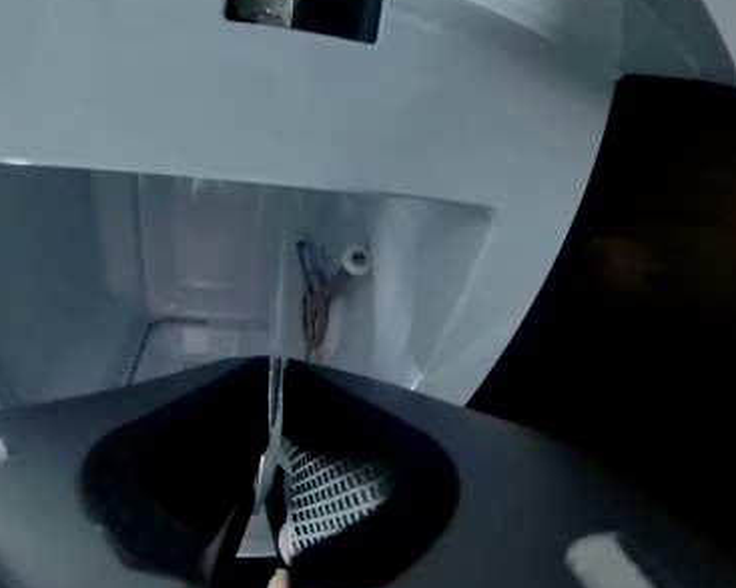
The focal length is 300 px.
Is point x=355, y=165 nearer the camera than point x=125, y=159, or is it the reverse? Between point x=355, y=165 and point x=125, y=159, the one more in the foreground is point x=125, y=159.
If I'm looking through this camera, how far away is point x=291, y=55? From the lens, point x=291, y=55 is about 3.8 centimetres away.
What's the depth of point x=123, y=77 in this frame? The estimated depth of point x=123, y=77 from the camera is 2.6 centimetres.
What's the camera depth reading for point x=91, y=245? The depth of point x=91, y=245 is 20.6 centimetres.
Can you tell how far point x=357, y=187 is from the camera? Looking through the camera, point x=357, y=187 is about 6.3 centimetres away.
